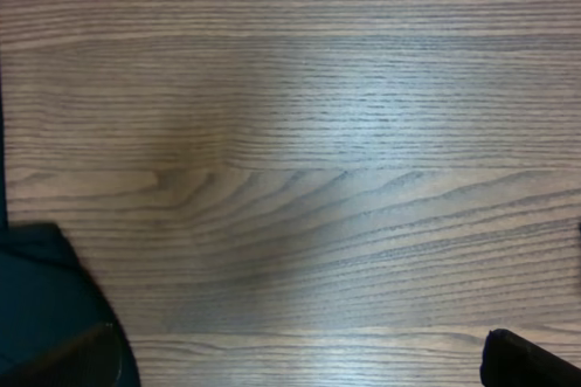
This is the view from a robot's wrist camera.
Prompt: Please report the distance between the fingertips and the black garment seen at (14, 296). [cm] Leave out the unit.
Response: 26.4

